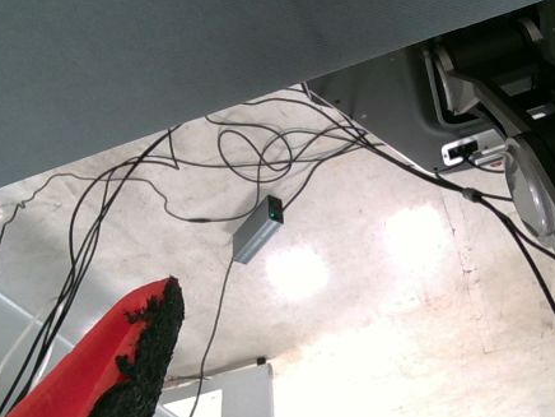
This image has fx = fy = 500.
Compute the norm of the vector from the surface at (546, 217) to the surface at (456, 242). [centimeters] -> 128.2 centimeters
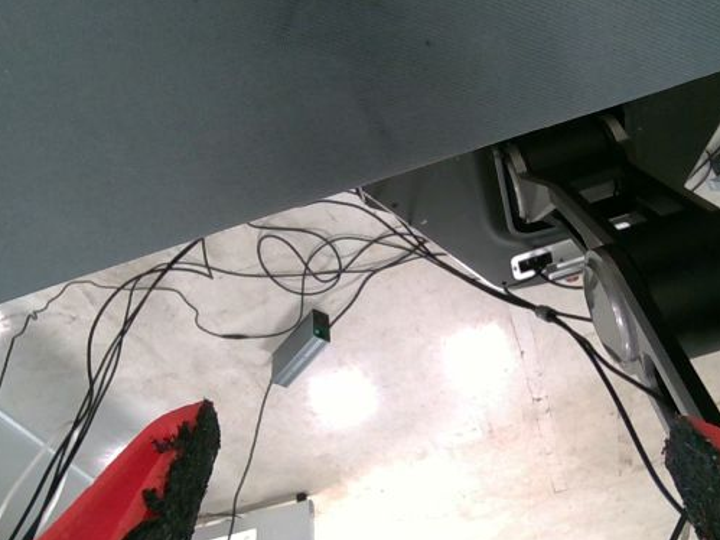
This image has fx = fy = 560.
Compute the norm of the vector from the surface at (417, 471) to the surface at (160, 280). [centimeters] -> 118.7 centimeters
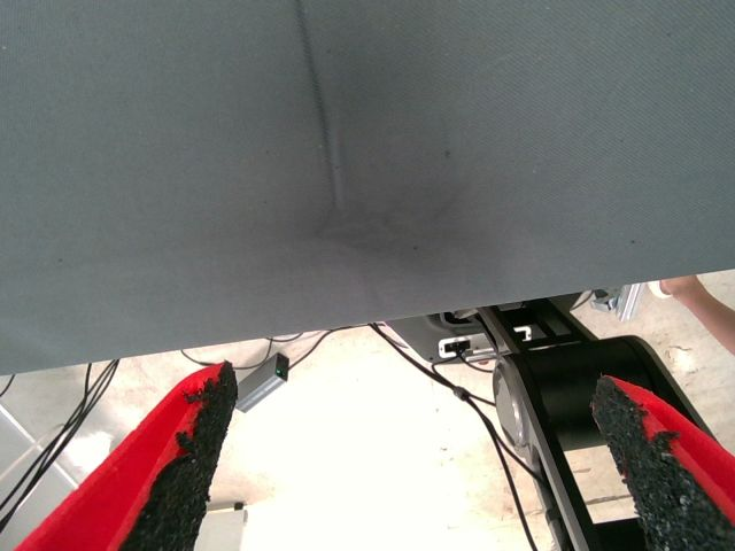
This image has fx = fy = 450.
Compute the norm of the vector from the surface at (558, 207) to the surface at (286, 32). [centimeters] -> 13.3 centimeters
